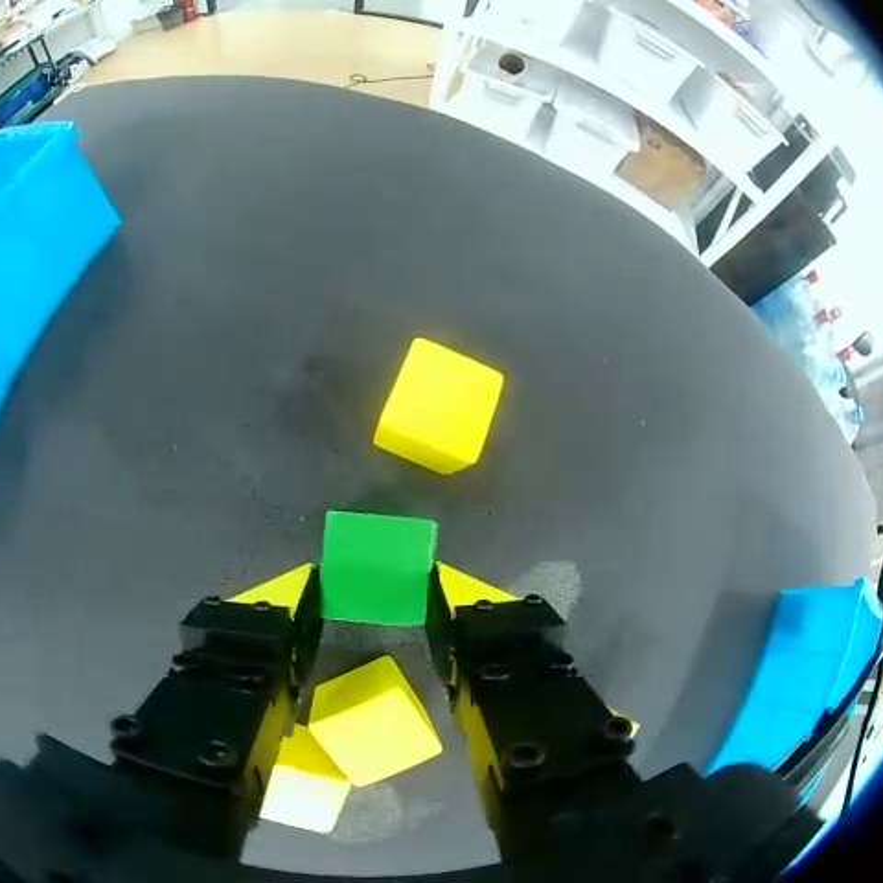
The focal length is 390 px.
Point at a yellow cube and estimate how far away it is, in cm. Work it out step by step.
Position in the image: (440, 407)
Edge pixels: (392, 389), (489, 430)
Apparent size = sqrt((489 - 392)**2 + (430 - 389)**2) = 105 px
Actual size ~ 3.0 cm
Depth = focal length * actual size / apparent size = 390 * 3.0 / 105 = 11.1 cm
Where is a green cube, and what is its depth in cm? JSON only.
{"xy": [379, 565], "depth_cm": 9.9}
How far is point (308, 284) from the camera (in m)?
0.147
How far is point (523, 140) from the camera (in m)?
0.988
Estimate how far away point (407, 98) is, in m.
1.217
